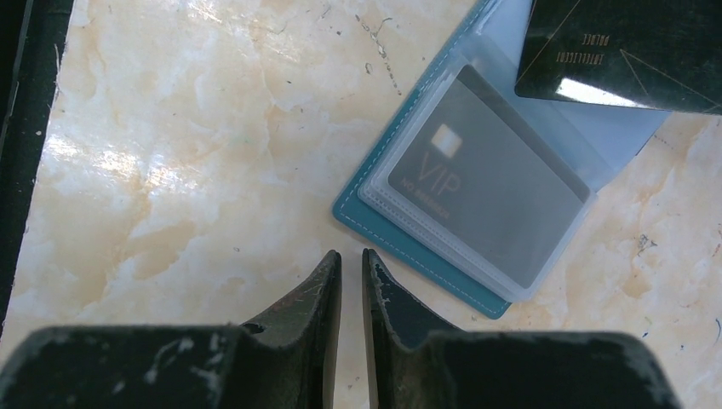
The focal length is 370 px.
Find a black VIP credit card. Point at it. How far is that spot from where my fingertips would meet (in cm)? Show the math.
Where the fingertips would meet: pixel (351, 258), depth ≈ 14.9 cm
Black VIP credit card: pixel (479, 174), depth ≈ 14.3 cm
Ahead = object depth − fingertip depth = 14.3 − 14.9 = -0.6 cm
Right of the fingertips ≈ 5.0 cm
Down from the fingertips ≈ -3.3 cm
Distance = √(ahead² + right² + down²) = √((-0.6)² + 5.0² + (-3.3)²) = 6.0 cm
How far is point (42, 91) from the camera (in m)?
0.116
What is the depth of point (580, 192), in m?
0.160
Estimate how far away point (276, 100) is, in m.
0.133
